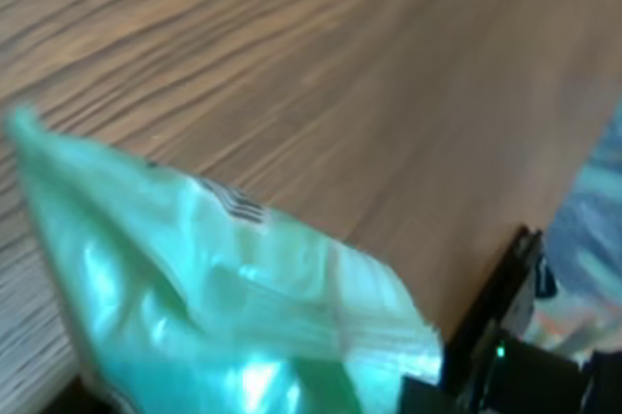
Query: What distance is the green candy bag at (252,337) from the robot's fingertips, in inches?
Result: 1.0 in
